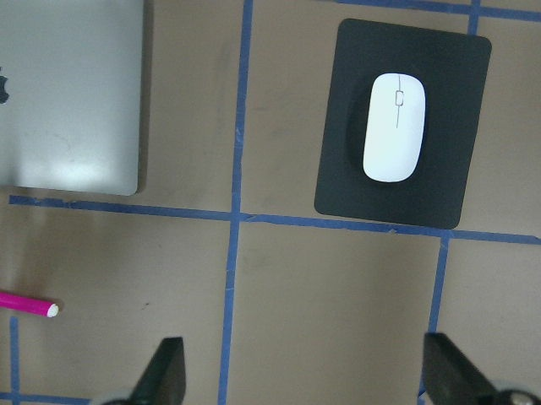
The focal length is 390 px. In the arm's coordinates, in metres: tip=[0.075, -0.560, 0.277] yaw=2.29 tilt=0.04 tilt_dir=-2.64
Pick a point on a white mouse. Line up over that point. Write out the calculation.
White mouse: at (395, 126)
Going straight down, the gripper lands at: (281, 236)
Error right in the picture ≈ 0.117 m
Error up in the picture ≈ 0.117 m
Picture right, in the arm's axes = (cos(yaw), sin(yaw)) = (cos(2.29), sin(2.29)) = (-0.659, 0.752)
Picture up, in the arm's axes = (-sin(yaw), cos(yaw)) = (-0.752, -0.659)
Move = error right × picture right + error up × picture up = 0.117 × (-0.659, 0.752) + 0.117 × (-0.752, -0.659) = (-0.165, 0.011) m
Goal = tip + move = (0.075, -0.560) + (-0.165, 0.011) = (-0.090, -0.549) m
Distance to move = √((-0.165)² + 0.011²) = 0.165 m
Already lined up (within 0.02 m)? 0.165 ≥ 0.02, so no
